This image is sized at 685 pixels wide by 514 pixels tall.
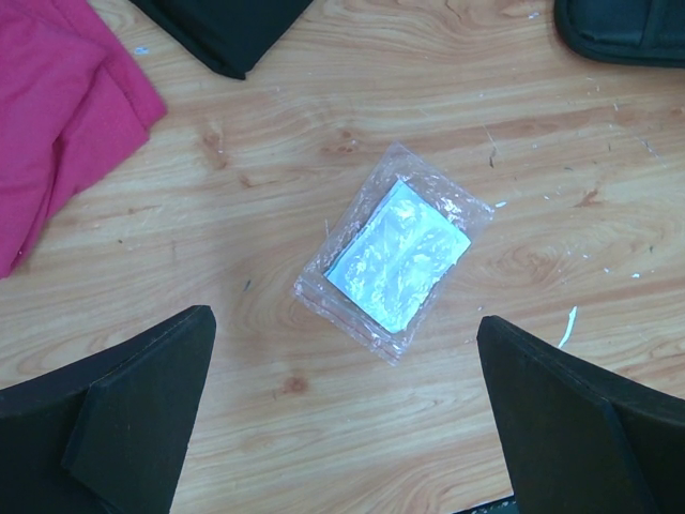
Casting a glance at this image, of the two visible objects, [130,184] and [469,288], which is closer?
[130,184]

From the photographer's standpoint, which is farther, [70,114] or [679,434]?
[70,114]

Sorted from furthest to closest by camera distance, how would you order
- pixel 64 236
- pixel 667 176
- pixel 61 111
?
pixel 667 176 > pixel 64 236 > pixel 61 111

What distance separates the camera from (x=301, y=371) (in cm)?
31.4

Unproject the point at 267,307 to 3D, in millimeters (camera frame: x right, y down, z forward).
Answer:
(-51, 34, 313)

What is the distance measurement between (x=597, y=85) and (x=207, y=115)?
0.987 feet

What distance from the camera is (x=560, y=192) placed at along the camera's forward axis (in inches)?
13.86

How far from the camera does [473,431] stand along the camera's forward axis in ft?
1.086

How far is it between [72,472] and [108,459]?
0.037ft

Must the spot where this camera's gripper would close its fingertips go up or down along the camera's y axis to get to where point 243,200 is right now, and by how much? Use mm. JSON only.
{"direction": "up", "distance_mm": 58}

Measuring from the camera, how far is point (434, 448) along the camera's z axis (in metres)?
0.326

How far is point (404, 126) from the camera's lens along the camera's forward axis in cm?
33.5

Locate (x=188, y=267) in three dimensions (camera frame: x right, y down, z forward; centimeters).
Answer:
(-10.2, 0.7, 30.7)

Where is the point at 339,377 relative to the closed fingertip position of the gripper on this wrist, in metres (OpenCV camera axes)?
(-0.002, 0.063, 0.169)

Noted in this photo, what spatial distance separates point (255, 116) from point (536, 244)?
22.6 centimetres

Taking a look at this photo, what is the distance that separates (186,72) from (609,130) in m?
0.322

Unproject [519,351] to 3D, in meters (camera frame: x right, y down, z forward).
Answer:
(0.043, 0.023, 0.112)

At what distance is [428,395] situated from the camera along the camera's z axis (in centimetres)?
32.7

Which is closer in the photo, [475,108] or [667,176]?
[475,108]

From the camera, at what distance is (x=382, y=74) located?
335 mm

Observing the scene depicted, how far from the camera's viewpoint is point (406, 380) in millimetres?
325

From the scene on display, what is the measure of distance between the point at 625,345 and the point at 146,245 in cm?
36.1

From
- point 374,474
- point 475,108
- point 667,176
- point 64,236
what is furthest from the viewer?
point 667,176

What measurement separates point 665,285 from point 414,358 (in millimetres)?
215

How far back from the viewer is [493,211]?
1.124 feet

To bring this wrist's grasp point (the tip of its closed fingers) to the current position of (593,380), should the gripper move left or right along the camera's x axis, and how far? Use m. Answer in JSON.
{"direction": "right", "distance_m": 0.048}

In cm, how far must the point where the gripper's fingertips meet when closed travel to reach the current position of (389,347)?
17.9
